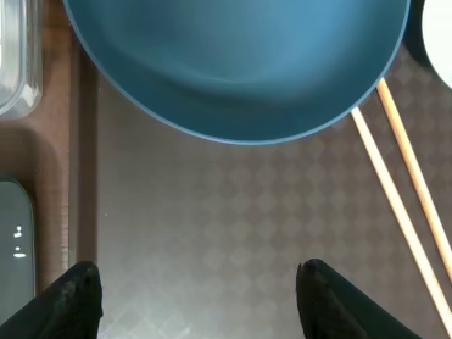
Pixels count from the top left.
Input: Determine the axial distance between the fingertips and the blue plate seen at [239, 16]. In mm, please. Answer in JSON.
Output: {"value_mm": 202}
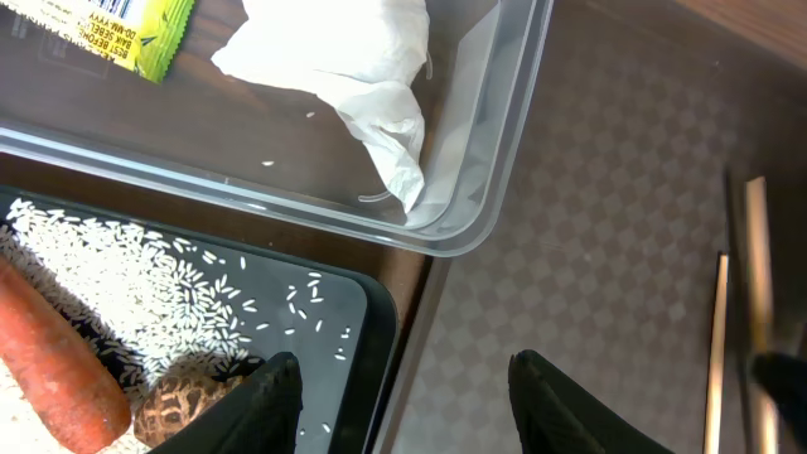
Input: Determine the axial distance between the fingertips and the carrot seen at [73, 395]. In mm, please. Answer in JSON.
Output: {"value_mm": 55}
